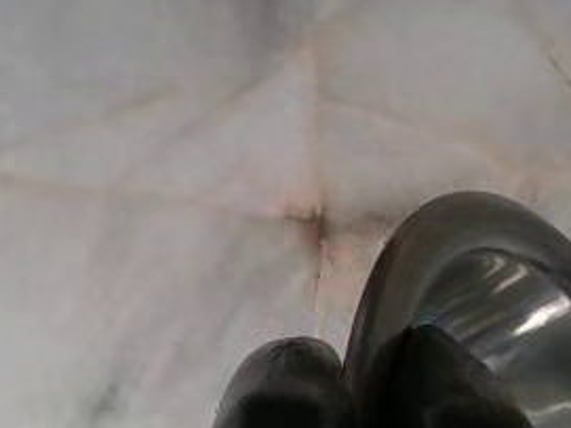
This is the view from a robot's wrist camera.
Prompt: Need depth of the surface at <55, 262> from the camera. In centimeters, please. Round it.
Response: 70 cm.

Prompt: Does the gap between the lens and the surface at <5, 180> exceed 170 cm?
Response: No.

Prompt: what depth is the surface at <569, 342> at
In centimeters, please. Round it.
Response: 16 cm.

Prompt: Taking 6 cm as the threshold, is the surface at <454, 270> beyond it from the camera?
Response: Yes.

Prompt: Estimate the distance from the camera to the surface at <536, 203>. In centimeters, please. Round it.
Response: 66 cm.

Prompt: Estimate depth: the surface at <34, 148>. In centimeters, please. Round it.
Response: 72 cm.

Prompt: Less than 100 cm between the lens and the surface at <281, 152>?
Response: Yes.

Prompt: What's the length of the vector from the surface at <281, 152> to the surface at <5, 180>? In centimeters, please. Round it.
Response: 23 cm.

